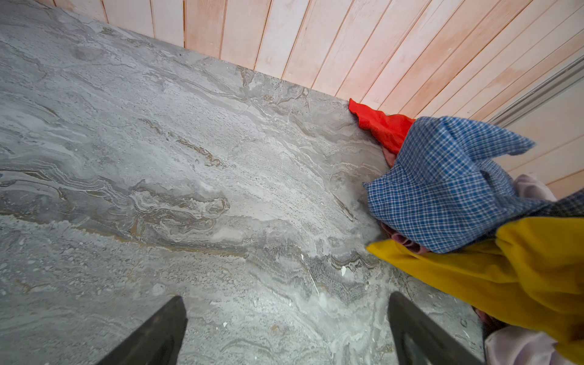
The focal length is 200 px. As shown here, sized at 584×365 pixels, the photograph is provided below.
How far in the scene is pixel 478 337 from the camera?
310mm

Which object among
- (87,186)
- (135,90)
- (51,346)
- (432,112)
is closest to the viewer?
(51,346)

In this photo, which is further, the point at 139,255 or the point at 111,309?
the point at 139,255

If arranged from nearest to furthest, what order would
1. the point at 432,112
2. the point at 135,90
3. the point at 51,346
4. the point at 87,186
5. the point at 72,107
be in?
the point at 51,346
the point at 87,186
the point at 72,107
the point at 135,90
the point at 432,112

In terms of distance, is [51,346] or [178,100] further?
[178,100]

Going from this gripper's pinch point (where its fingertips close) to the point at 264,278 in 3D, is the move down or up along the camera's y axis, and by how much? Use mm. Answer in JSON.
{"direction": "down", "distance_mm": 44}

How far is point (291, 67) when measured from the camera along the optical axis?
17.53 inches

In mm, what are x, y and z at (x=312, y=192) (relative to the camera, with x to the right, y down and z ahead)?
(41, 6, 319)

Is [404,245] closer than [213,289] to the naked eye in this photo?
No

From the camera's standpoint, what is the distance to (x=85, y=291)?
0.17 m

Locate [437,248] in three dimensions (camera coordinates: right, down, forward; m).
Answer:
(0.188, 0.070, 0.254)

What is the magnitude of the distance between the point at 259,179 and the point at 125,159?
0.521 ft

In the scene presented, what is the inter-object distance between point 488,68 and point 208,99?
0.67 metres

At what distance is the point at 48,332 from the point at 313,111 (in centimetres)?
43.7

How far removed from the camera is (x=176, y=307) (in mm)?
86

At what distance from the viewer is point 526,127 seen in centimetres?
60.4

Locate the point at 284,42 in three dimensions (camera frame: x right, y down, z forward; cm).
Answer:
(-0.3, -27.0, 40.6)

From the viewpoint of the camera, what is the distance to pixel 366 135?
45.9 centimetres

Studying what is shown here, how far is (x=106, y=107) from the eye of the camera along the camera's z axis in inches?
10.11

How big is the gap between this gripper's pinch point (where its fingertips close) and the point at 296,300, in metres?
0.15

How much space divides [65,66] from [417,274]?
20.74 inches

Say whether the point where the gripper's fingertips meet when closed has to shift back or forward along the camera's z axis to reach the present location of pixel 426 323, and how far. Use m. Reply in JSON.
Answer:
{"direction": "back", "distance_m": 0.022}

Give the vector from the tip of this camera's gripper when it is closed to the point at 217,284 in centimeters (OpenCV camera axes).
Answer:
(-7.0, 4.2, 11.7)

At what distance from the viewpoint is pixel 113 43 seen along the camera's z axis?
30.8cm

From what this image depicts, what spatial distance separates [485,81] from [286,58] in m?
0.54

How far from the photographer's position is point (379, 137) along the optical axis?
450 millimetres

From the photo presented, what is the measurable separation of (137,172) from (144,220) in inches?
2.26
